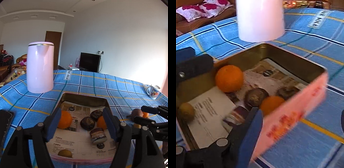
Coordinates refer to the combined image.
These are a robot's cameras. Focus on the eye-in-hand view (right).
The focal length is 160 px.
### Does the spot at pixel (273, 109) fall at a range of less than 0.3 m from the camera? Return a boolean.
True

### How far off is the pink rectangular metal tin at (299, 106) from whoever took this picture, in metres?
0.18 m

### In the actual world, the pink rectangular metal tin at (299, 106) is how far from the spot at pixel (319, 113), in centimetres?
4 cm

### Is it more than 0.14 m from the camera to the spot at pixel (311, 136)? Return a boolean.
True

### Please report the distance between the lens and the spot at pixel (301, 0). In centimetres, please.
283 cm

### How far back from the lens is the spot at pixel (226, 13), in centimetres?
249 cm

